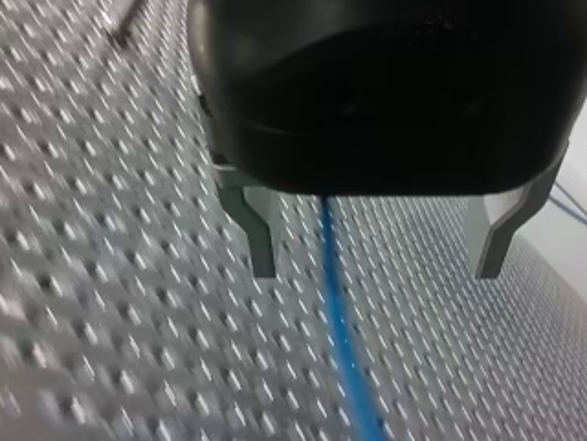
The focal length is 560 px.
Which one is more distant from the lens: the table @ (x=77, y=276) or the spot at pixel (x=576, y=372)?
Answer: The spot at pixel (x=576, y=372) is farther.
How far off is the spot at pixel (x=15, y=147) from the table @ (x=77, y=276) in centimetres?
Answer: It's about 6.5 cm.
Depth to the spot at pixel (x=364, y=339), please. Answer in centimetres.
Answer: 29.8 cm or so.
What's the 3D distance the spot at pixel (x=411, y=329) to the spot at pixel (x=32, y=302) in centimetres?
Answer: approx 22.2 cm
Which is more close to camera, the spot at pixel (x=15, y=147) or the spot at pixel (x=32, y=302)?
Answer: It looks like the spot at pixel (x=32, y=302) is nearer.
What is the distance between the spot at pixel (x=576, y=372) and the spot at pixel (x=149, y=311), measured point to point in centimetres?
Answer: Straight line: 42.0 cm.
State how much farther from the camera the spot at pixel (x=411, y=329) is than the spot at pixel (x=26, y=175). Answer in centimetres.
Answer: About 11.1 cm.
